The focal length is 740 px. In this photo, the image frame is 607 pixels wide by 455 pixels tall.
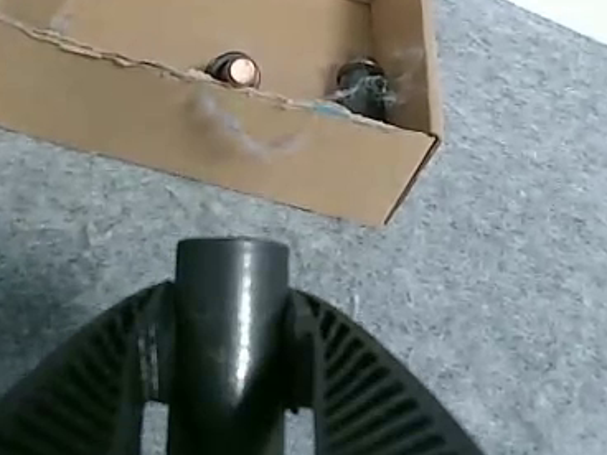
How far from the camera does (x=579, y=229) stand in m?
0.32

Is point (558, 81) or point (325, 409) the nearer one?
point (325, 409)

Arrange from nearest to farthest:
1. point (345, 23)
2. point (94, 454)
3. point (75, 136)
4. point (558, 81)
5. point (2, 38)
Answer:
point (94, 454) < point (2, 38) < point (75, 136) < point (345, 23) < point (558, 81)

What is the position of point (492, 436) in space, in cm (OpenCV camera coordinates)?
(5.8, 6.4, 23.9)

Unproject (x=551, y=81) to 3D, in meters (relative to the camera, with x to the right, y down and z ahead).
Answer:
(0.129, -0.076, 0.389)

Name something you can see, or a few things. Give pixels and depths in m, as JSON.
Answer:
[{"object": "held sleeve", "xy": [226, 279], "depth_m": 0.123}]

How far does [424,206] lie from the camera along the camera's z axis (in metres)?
0.30

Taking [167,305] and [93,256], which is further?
[93,256]

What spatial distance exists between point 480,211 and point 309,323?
0.20 metres

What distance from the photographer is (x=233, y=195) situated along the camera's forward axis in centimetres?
26.8

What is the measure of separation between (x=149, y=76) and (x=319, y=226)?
84 mm

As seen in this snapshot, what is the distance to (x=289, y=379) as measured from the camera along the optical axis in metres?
0.12

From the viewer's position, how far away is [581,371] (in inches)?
10.52

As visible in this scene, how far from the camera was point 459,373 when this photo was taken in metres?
0.25

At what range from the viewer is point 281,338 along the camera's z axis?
12.7 centimetres

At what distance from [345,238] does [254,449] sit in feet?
0.51

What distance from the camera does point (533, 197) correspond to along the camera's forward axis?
0.32 m

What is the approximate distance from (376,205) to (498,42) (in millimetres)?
176
